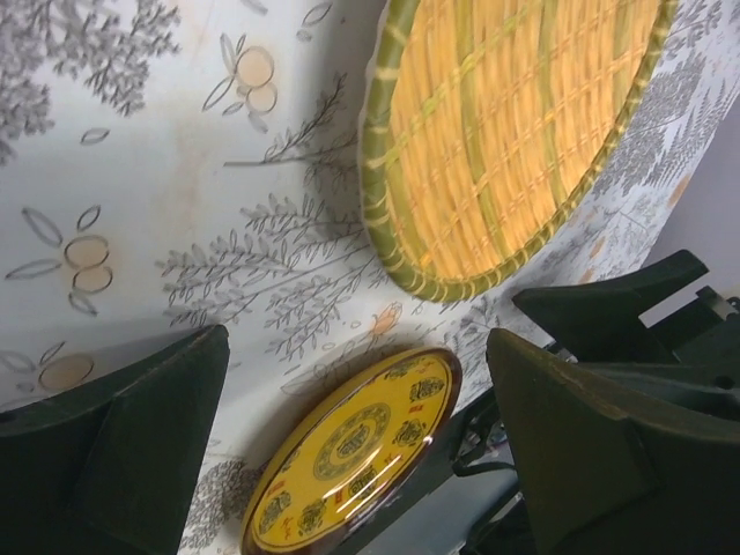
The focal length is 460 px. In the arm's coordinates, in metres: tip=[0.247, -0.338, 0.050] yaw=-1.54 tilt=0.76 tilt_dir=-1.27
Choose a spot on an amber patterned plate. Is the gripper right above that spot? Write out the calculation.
Amber patterned plate: at (363, 439)
Where the gripper would land: (301, 291)
Offset right in the picture ≈ 0.029 m
Offset up in the picture ≈ -0.130 m
Picture right, in the arm's axes = (cos(yaw), sin(yaw)) = (cos(-1.54), sin(-1.54)) = (0.031, -1.000)
Picture up, in the arm's axes = (-sin(yaw), cos(yaw)) = (1.000, 0.031)
Move = offset right × picture right + offset up × picture up = 0.029 × (0.031, -1.000) + (-0.130) × (1.000, 0.031) = (-0.129, -0.033) m
Goal = tip + move = (0.247, -0.338) + (-0.129, -0.033) = (0.118, -0.371) m
Distance to move = √((-0.129)² + (-0.033)²) = 0.133 m
Lined up (within 0.02 m)? 0.133 ≥ 0.02, so no
